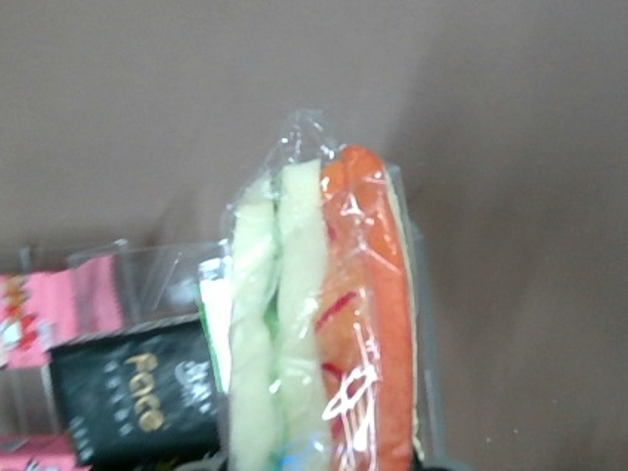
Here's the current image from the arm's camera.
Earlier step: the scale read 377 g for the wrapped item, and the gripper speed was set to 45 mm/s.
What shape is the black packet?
Flat and roughly rectangular
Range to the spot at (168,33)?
~13.7 inches
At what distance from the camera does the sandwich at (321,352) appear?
~5.1 inches
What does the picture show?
A sandwich-like item in clear wrapping is in front of the camera, with pink and black packets in a clear container beside it on a brown surface.
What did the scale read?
The scale read 377 g.
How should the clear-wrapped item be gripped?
Gently, without squeezing it
